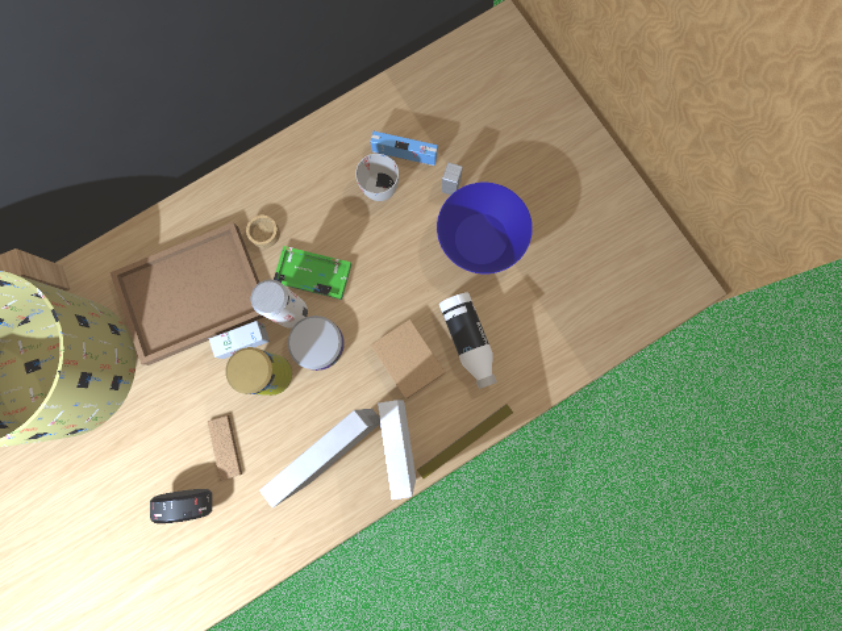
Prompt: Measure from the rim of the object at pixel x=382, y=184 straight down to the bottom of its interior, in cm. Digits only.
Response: 6

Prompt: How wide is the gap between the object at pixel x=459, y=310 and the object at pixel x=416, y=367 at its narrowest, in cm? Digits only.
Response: 3

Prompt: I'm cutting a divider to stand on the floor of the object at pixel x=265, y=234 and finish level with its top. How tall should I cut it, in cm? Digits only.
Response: 2

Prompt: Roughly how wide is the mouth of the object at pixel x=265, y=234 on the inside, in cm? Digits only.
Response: 4

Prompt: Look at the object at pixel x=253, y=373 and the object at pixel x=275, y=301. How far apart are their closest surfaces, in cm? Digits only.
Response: 5

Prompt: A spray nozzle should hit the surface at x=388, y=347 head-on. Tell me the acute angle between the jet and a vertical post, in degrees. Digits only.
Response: 0

